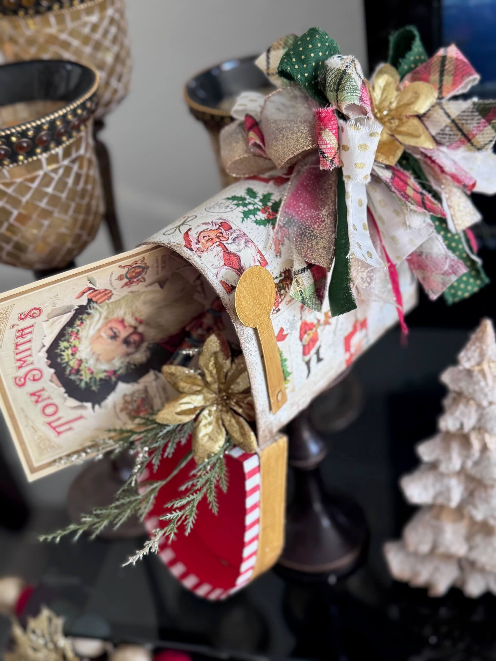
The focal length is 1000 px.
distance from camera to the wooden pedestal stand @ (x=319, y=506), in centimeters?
81.6 centimeters

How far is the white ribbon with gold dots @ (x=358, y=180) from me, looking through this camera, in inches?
22.9 inches

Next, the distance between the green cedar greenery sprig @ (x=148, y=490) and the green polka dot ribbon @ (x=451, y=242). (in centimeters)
25.6 centimeters

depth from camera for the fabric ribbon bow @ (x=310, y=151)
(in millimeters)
619 millimeters

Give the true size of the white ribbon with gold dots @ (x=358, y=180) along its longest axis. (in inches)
3.3 inches

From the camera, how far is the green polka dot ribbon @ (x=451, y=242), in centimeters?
66.6 centimeters

